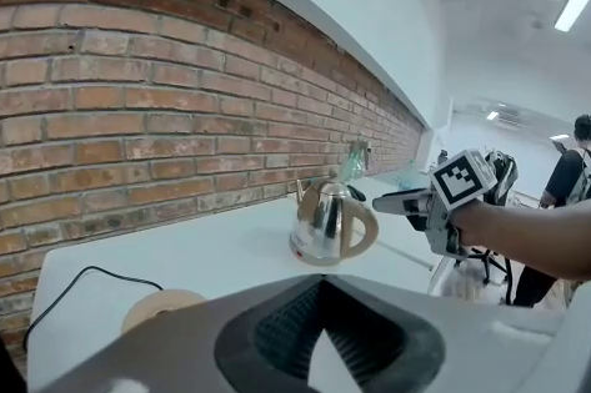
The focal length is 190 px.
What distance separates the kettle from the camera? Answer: 427 millimetres
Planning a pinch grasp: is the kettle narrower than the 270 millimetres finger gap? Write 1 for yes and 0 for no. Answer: 1
